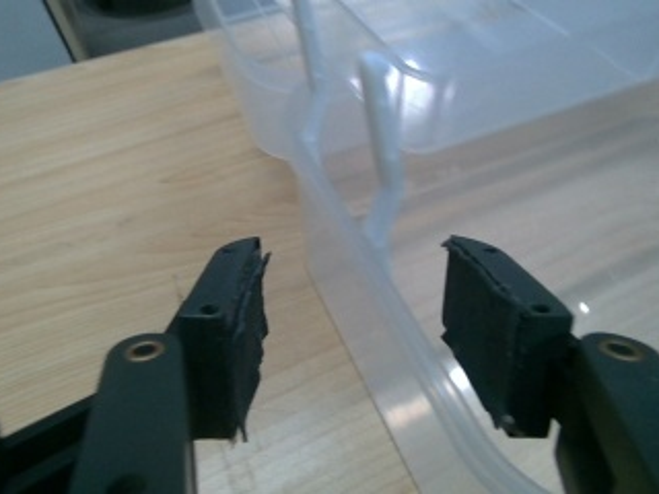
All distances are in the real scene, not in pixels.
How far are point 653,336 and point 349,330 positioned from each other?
15.8cm

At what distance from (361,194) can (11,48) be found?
1.30 meters

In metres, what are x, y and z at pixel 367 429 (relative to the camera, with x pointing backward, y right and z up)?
(-0.209, 0.017, -0.085)

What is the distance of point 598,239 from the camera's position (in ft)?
0.91

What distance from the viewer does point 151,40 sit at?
1.52 meters

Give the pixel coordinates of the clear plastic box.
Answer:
(357, 299)

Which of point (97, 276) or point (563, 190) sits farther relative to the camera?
point (563, 190)

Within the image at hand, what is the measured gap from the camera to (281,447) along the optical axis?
0.670 feet

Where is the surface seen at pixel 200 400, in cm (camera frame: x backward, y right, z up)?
(-7.5, -2.2, -2.6)

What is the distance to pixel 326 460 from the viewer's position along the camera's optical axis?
20.1 cm

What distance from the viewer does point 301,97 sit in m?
0.18

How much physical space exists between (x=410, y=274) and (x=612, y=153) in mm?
184

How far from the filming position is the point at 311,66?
17.3 cm

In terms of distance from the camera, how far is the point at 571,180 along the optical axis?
1.005 ft

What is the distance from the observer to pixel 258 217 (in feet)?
0.94

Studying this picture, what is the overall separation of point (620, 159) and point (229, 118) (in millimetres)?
284

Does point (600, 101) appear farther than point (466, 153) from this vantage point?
Yes

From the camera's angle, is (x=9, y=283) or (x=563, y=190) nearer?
(x=9, y=283)
